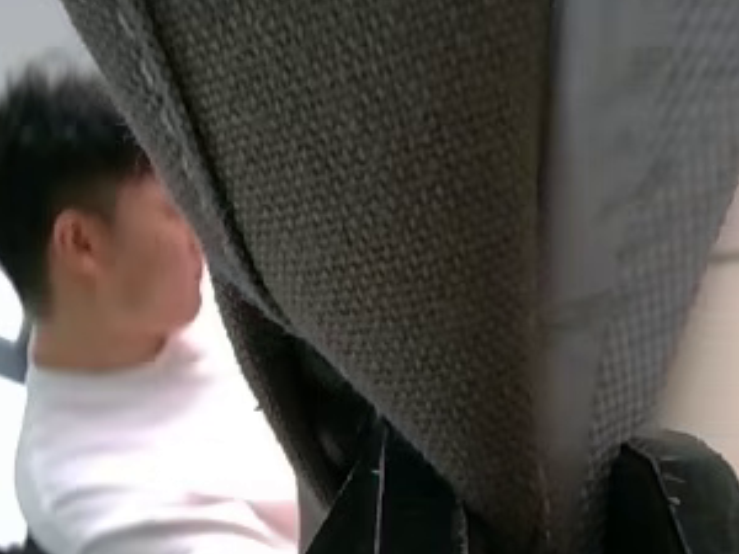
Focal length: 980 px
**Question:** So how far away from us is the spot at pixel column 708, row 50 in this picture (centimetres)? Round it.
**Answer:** Somewhere near 7 centimetres.

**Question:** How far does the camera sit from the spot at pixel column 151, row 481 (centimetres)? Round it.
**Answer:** About 88 centimetres from the camera.

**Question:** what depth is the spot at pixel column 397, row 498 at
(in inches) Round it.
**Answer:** I'd say 3 inches.

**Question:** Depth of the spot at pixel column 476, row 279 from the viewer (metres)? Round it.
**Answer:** The depth is 0.06 metres.

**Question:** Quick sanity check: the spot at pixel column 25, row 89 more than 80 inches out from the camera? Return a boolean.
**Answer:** false

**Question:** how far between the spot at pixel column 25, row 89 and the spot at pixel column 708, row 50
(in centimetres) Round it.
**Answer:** I get 91 centimetres.

